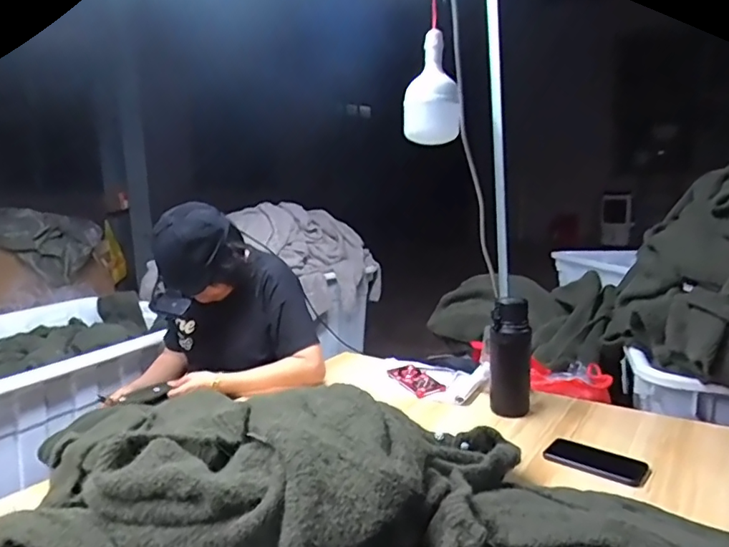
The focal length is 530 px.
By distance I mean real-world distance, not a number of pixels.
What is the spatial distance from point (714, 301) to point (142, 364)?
1493 mm

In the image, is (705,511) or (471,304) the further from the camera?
(471,304)

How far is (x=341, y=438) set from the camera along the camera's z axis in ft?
2.23

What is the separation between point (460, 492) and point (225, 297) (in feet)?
2.64

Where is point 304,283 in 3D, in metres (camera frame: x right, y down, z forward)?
(-0.252, 0.041, 2.242)

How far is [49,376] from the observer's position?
1.30 meters

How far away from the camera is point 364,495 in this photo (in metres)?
0.61

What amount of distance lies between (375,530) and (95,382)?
42.66 inches

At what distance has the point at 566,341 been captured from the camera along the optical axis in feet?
4.67

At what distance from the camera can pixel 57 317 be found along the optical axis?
1.89 metres

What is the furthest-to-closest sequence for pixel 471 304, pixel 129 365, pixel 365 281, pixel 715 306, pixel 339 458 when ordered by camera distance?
pixel 365 281, pixel 471 304, pixel 129 365, pixel 715 306, pixel 339 458

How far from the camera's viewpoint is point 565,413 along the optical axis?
1.11 m

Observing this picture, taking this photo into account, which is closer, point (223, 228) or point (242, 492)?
point (242, 492)

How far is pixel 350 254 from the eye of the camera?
7.842 ft

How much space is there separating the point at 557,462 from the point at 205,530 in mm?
597

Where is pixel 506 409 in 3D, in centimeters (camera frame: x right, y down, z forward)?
(29.2, 27.9, 109.6)

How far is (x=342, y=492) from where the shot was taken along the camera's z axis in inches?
23.99

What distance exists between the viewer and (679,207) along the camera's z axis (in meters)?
1.39

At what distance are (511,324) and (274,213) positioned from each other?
149.5 cm

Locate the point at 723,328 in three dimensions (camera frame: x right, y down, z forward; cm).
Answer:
(70.0, 10.7, 103.9)

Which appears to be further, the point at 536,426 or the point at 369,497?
the point at 536,426

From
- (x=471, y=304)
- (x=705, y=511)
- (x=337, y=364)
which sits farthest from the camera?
(x=471, y=304)

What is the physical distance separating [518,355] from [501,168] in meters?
0.41
